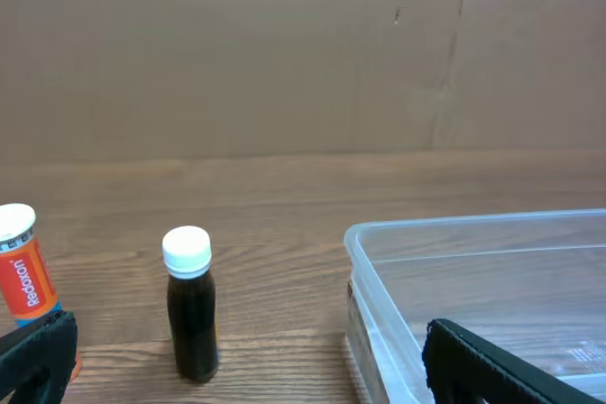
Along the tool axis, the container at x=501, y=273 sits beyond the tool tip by 17.2 cm.
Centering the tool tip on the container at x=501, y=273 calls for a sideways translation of 20.7 cm to the right.
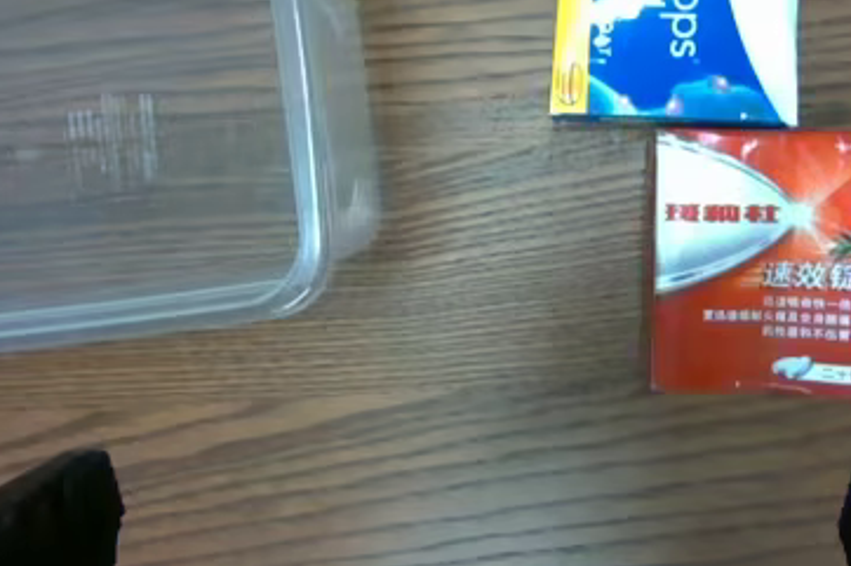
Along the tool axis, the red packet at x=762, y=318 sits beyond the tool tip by 14.2 cm.
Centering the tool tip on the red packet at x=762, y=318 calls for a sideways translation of 9.5 cm to the right.
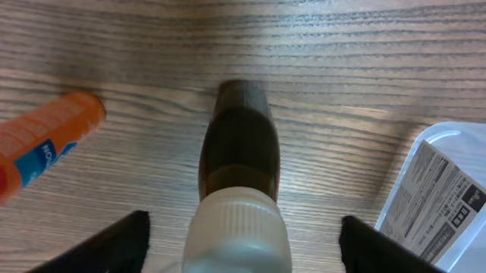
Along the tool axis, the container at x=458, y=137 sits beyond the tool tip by 8.1 cm.
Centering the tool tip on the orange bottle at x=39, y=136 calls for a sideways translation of 9.5 cm to the left.
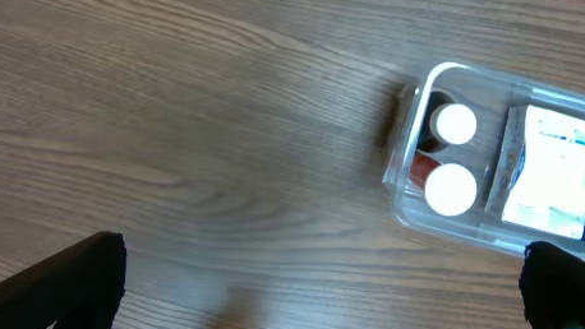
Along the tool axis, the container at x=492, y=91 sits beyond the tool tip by 31.5 cm.
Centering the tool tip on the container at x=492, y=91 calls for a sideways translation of 17.1 cm to the right.
